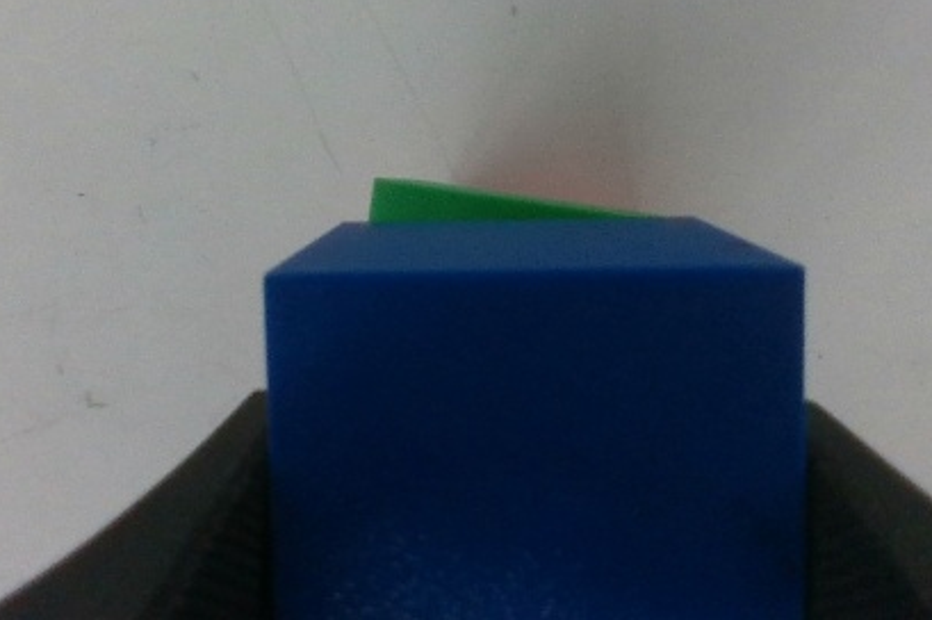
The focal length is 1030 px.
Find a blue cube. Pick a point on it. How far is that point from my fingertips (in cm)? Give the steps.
Where the fingertips would meet: pixel (515, 493), depth ≈ 11.9 cm
Blue cube: pixel (541, 415), depth ≈ 10.4 cm
Forward = object depth - fingertip depth = 10.4 - 11.9 = -1.5 cm
Right of the fingertips ≈ 0.2 cm
Down from the fingertips ≈ -1.2 cm
Total distance = √(forward² + right² + down²) = √((-1.5)² + 0.2² + (-1.2)²) = 1.9 cm
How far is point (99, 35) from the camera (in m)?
0.258
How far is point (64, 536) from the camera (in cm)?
25.4
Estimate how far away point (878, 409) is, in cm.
24.9
